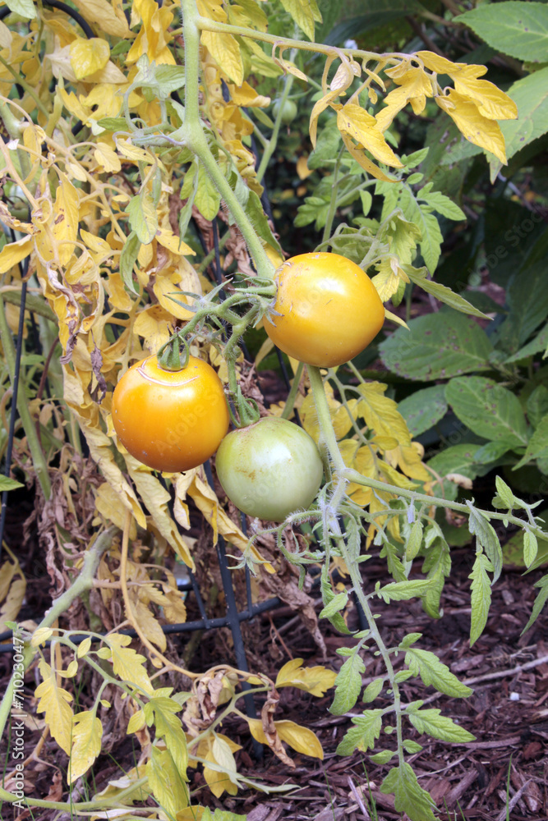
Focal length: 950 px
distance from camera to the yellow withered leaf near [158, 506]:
23.9 inches.
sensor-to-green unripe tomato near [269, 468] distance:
18.2 inches.
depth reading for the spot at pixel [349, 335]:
17.7 inches.
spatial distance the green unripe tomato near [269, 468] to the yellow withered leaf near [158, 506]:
6.5 inches.
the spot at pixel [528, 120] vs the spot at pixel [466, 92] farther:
The spot at pixel [528, 120].
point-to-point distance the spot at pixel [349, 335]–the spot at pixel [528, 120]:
14.0 inches.
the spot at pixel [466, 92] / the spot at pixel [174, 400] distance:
8.3 inches.
